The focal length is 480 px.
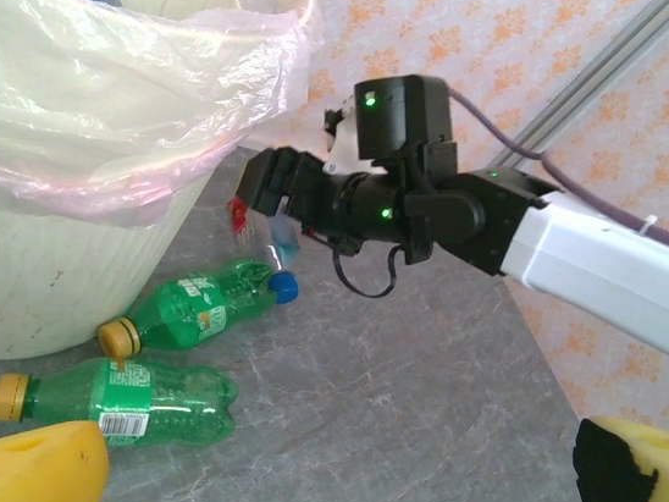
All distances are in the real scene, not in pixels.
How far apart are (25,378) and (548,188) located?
0.377m

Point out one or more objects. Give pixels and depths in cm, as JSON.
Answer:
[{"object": "bin wall", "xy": [18, 277], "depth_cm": 26.9}]

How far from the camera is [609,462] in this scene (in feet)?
0.266

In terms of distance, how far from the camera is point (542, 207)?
0.984 ft

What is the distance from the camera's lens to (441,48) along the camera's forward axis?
682 millimetres

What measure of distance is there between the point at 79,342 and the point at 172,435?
0.366 ft

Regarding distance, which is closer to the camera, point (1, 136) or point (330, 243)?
point (1, 136)

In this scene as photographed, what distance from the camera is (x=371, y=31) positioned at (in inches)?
24.85

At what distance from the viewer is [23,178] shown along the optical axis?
0.204m

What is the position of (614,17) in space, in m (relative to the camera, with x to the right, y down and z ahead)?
(0.414, -0.344, 0.717)

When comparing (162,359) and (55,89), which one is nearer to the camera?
(55,89)

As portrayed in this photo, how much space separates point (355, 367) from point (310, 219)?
0.185 m

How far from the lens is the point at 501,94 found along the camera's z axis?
2.573ft

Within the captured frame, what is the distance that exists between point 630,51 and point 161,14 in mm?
696

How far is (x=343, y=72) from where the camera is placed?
0.671 metres

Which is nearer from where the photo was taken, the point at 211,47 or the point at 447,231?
the point at 211,47

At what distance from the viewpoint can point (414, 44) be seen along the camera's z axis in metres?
0.666

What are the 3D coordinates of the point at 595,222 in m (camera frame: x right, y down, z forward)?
(0.157, -0.017, 0.289)
